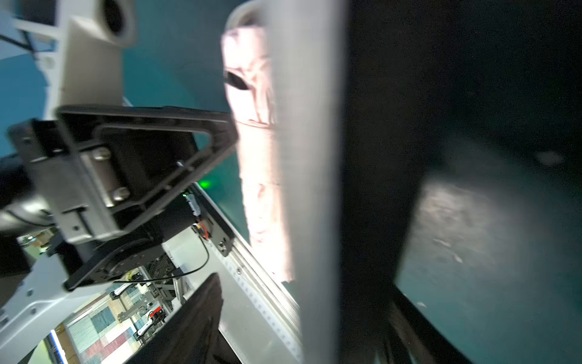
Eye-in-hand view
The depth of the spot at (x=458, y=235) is 10.8 cm.
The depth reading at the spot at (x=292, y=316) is 27.3 cm.
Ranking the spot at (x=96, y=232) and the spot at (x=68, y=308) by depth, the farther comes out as the spot at (x=68, y=308).
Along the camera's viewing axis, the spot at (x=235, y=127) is 11.8 cm out.
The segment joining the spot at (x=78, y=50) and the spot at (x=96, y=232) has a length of 9.5 cm.
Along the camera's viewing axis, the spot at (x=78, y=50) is 11.4 cm out.
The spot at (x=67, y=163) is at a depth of 9.9 cm.
